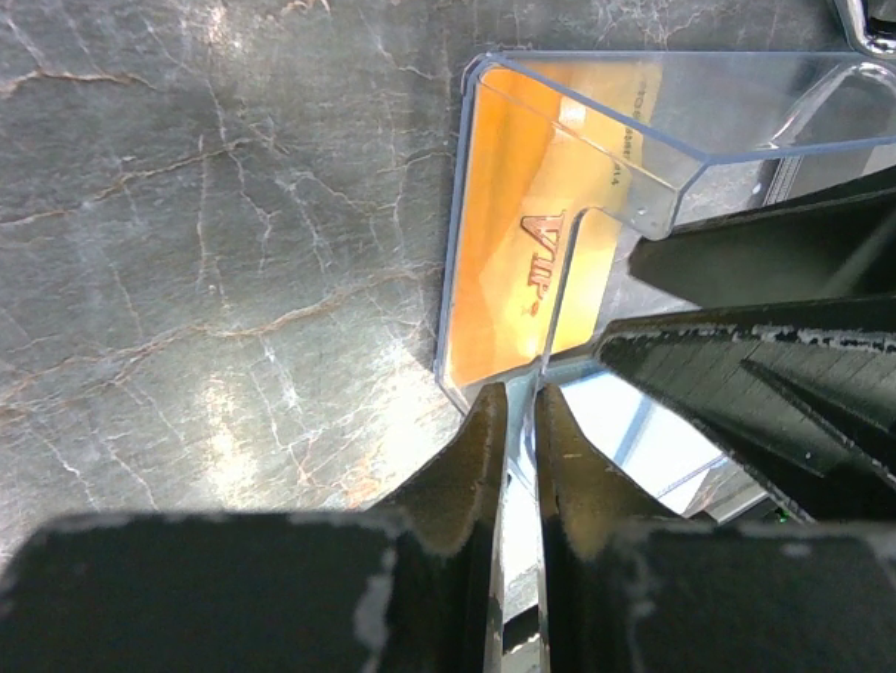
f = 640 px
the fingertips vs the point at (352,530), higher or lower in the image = higher
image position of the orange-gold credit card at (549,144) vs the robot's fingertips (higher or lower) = higher
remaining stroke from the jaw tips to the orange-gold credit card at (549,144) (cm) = 5.3
